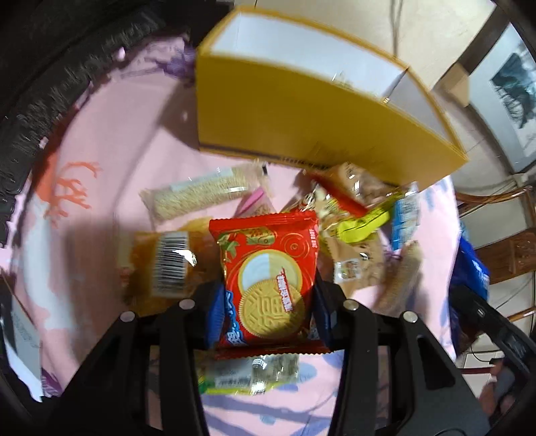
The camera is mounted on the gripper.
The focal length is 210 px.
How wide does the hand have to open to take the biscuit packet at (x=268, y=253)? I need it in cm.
4.3cm.
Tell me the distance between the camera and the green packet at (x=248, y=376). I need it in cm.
12.3cm.
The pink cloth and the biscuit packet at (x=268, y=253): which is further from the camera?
The pink cloth.
